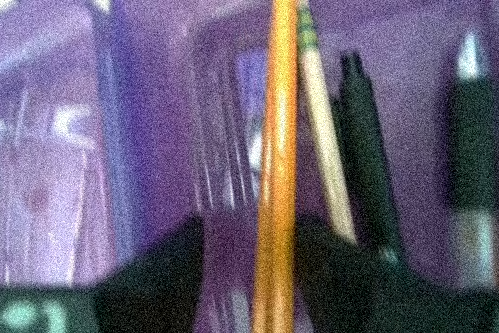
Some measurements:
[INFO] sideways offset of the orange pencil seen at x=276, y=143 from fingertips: 0.7 cm right
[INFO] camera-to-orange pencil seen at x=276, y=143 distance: 9.4 cm
